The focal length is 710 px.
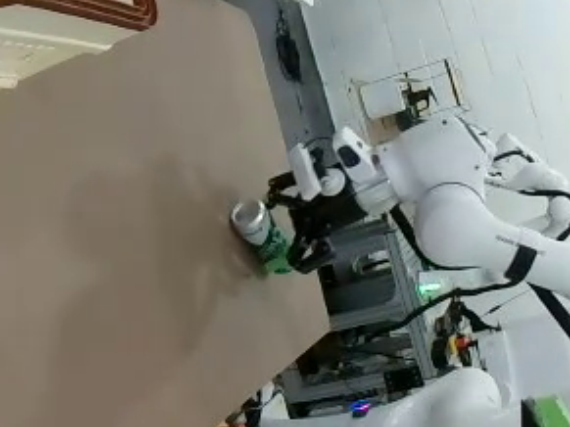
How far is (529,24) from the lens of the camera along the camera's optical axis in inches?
158.91

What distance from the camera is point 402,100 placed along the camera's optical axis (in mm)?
2914

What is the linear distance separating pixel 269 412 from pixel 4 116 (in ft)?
2.538

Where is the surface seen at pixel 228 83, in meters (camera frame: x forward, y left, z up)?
(1.156, 0.094, 0.215)

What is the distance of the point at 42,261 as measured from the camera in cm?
60.0

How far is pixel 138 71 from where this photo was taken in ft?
2.828

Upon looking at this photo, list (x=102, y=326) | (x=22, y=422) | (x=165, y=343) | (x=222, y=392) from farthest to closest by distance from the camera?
(x=222, y=392) → (x=165, y=343) → (x=102, y=326) → (x=22, y=422)

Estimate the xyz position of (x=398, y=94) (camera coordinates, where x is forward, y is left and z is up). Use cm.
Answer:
(292.0, -47.5, 49.6)

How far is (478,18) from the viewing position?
13.566ft

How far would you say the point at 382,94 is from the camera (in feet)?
9.367

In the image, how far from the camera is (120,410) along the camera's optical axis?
2.145ft

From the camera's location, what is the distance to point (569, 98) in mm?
4042

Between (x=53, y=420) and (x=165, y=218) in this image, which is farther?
(x=165, y=218)

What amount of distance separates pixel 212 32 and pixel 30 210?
2.056 feet

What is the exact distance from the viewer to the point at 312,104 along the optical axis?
14.626 feet

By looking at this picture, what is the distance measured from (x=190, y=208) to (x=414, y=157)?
0.974ft

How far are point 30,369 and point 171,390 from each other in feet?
0.762

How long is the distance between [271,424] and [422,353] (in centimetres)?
152.9

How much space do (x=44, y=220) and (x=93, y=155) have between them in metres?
0.125

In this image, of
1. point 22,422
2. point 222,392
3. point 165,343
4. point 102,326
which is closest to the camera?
point 22,422

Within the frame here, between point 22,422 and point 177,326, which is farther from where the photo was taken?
point 177,326

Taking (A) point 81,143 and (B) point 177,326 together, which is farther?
(B) point 177,326

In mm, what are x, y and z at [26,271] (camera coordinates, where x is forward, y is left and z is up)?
(576, 220, -49)
